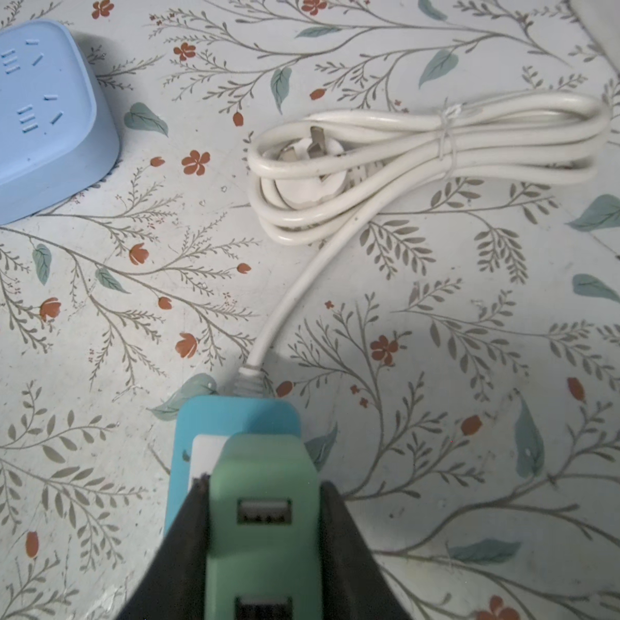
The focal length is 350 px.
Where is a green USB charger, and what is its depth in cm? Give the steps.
Position in the image: (264, 562)
Opposite edges: (210, 527), (319, 527)
Size in pixels = 319 - 210 = 109 px
True size: about 2.4 cm
Distance from the camera = focal length * true size / size in pixels = 350 * 2.4 / 109 = 7.7 cm
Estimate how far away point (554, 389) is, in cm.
15.7
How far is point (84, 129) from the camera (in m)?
0.178
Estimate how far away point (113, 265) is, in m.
0.189
